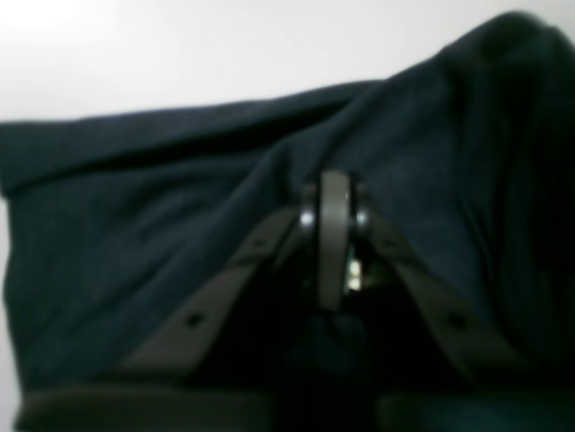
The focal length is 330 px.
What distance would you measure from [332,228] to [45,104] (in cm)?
11.5

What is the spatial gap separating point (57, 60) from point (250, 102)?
0.07 meters

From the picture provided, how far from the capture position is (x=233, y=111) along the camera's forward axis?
0.14 metres

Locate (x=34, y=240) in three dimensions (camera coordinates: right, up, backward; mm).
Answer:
(-89, -9, -127)

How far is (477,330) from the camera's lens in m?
0.06

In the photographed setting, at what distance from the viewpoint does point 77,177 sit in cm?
13.3

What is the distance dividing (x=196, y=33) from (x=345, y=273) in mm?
110

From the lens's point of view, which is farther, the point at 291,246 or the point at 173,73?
the point at 173,73

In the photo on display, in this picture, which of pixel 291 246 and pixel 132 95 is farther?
pixel 132 95

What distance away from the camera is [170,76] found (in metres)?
0.14

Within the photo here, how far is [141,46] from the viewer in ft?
0.43

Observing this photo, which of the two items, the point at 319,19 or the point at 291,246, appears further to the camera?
the point at 319,19

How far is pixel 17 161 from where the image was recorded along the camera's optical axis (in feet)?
0.43

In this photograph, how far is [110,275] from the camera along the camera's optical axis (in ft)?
0.42

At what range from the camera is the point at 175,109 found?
13.6 cm

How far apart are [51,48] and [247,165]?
0.263 ft

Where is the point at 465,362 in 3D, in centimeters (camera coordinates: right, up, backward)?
(3.0, -2.4, -5.1)

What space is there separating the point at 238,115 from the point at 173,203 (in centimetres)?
4.4

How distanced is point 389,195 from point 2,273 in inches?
5.91

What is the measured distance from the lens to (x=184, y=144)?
135mm

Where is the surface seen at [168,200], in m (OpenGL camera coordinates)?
(-0.045, 0.006, -0.132)
